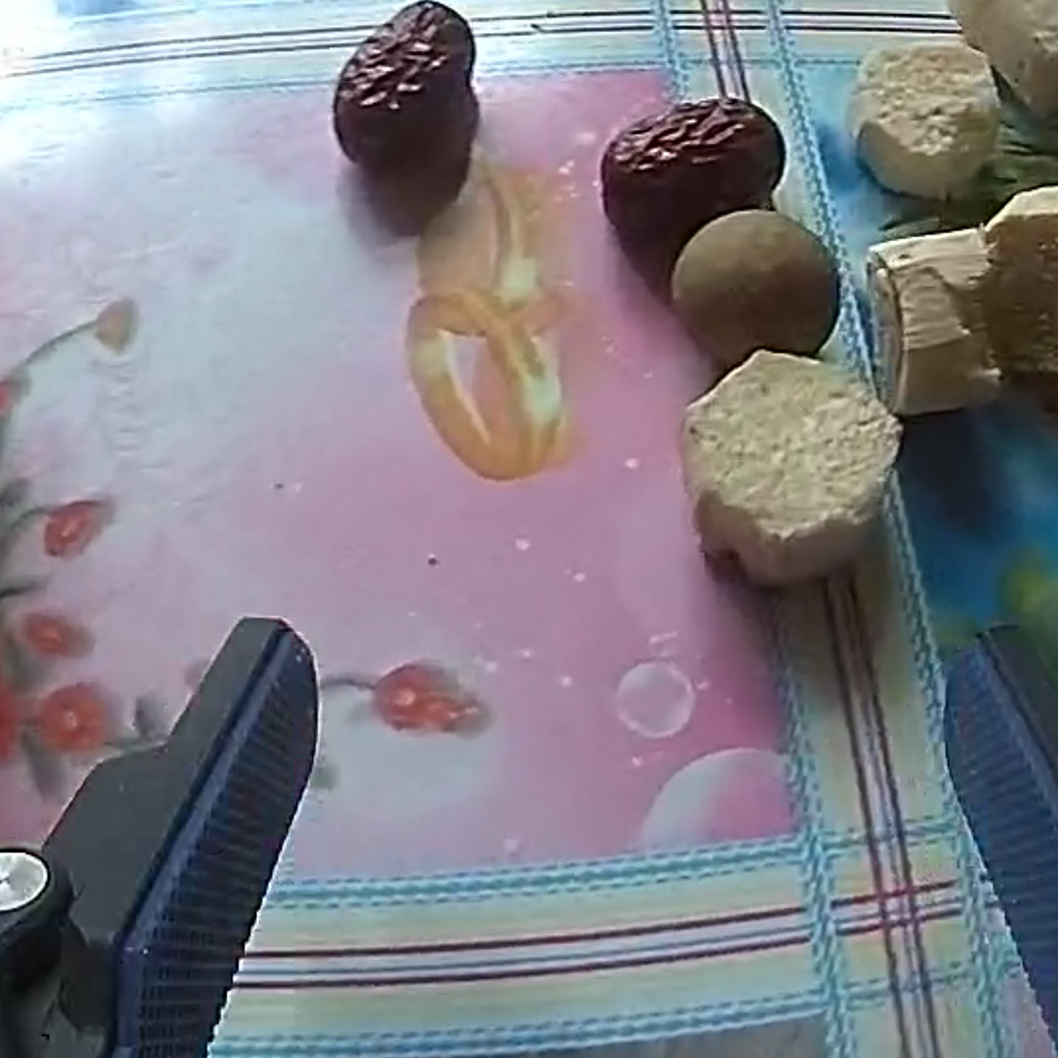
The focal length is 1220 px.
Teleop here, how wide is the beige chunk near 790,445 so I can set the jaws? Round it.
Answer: 1 inch
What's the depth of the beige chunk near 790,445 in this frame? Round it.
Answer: 6 inches
